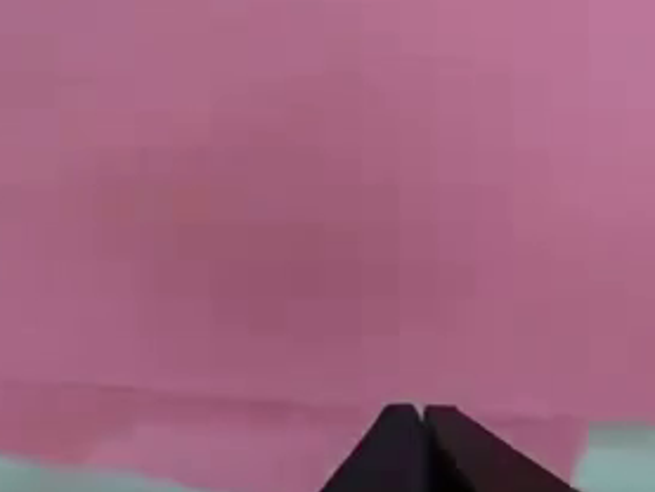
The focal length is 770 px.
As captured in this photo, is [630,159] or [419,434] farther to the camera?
[630,159]

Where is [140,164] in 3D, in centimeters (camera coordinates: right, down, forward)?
(-2.9, -1.3, 12.4)

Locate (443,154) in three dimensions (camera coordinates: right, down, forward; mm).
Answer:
(20, -15, 130)

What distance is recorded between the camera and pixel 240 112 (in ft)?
0.41

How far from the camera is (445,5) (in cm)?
12.7

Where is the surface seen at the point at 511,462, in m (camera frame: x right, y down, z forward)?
(0.020, 0.024, 0.082)

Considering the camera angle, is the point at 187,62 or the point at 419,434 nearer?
the point at 419,434

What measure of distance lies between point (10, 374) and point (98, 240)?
26 millimetres

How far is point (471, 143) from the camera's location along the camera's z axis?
13.0 cm

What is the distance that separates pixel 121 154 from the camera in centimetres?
12.4

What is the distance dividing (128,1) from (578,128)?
7.6 centimetres

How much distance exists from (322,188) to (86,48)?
0.04 meters

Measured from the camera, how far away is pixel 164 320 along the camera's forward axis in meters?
0.13

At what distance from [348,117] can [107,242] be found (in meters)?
0.04

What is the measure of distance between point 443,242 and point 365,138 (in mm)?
22

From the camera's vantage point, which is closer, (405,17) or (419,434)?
(419,434)

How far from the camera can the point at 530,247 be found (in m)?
0.13

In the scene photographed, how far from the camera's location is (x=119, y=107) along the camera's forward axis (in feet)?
0.40

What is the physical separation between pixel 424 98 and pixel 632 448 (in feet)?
0.25

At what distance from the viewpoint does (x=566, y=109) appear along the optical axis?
0.432ft

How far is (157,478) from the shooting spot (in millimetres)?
129
